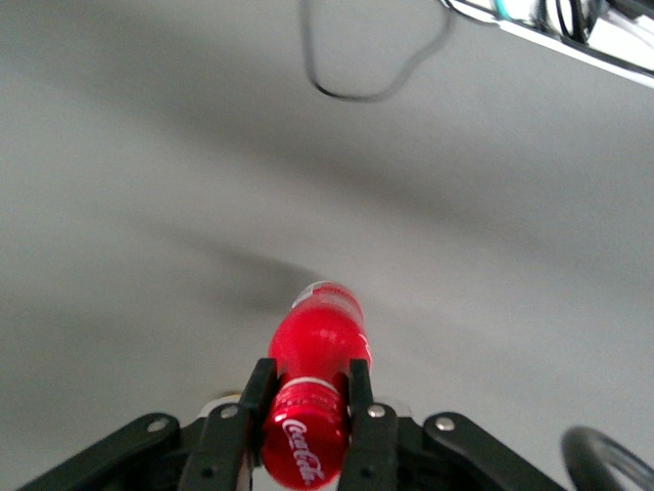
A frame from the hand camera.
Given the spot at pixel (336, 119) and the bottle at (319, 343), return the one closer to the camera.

bottle at (319, 343)

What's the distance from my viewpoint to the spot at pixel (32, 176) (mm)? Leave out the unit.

383

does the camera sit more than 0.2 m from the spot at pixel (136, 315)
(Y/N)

Y

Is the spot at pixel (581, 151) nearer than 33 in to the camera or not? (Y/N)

Y

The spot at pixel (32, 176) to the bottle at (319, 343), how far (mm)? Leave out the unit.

385

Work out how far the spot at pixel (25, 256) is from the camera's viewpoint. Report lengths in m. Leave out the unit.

0.393

